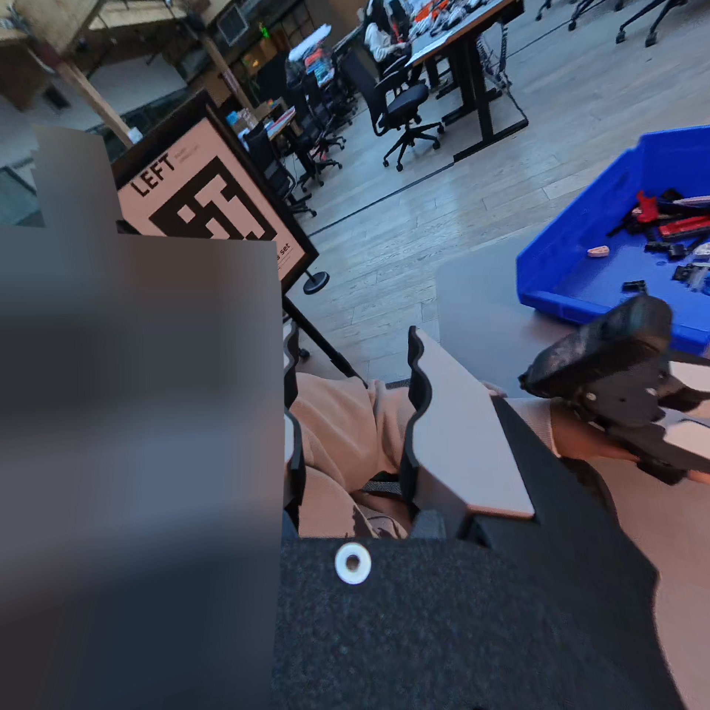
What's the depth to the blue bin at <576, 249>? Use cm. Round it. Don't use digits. Forty-six centimetres.
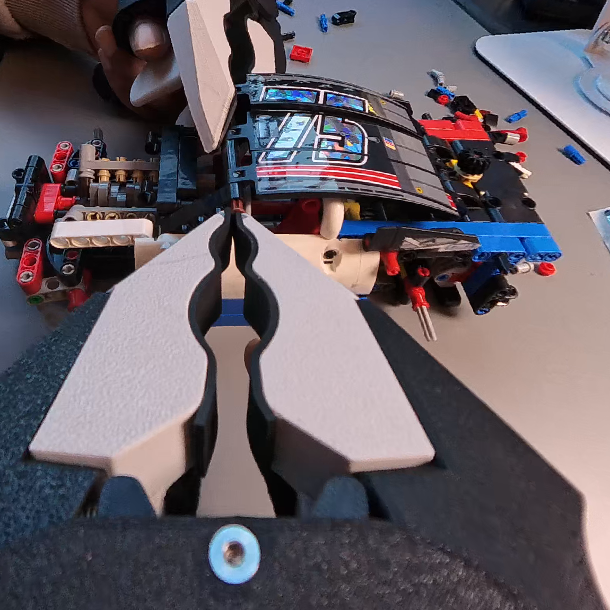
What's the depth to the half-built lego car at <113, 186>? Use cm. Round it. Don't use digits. Eighteen centimetres.
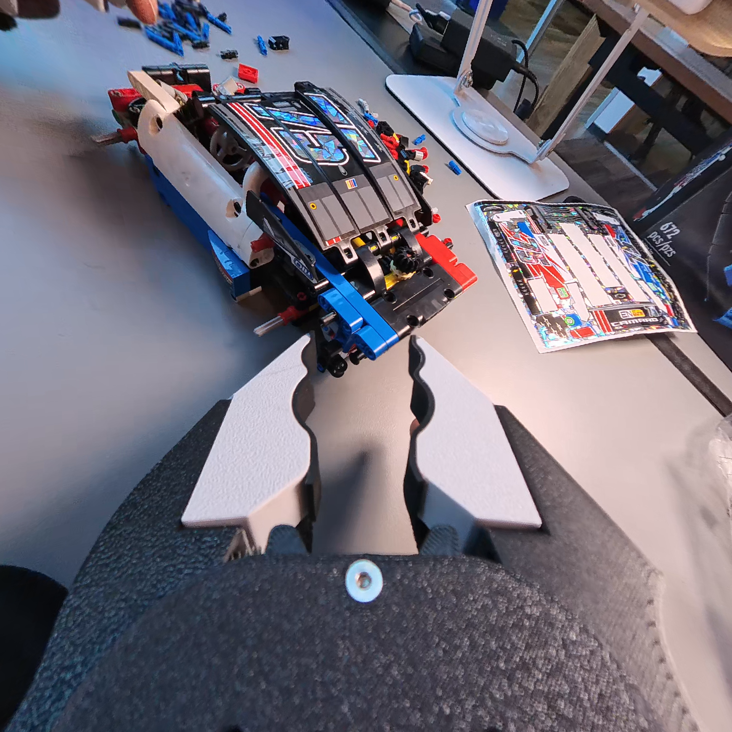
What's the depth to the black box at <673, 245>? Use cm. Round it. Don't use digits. Thirty-two centimetres.
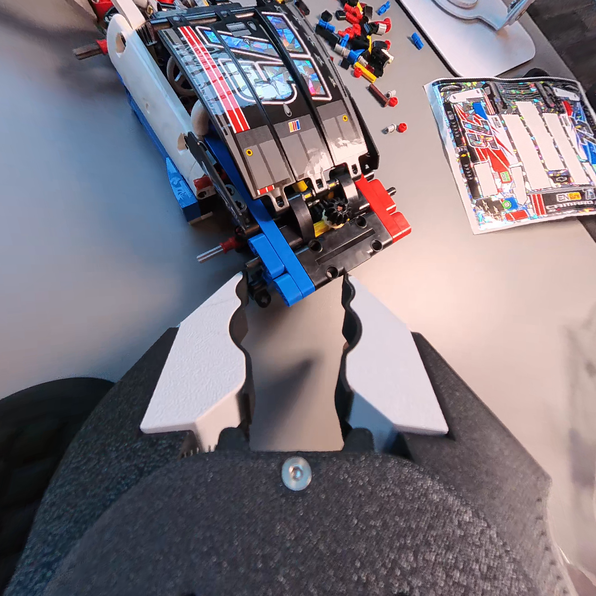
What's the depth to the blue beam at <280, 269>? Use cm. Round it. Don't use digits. Twelve centimetres.
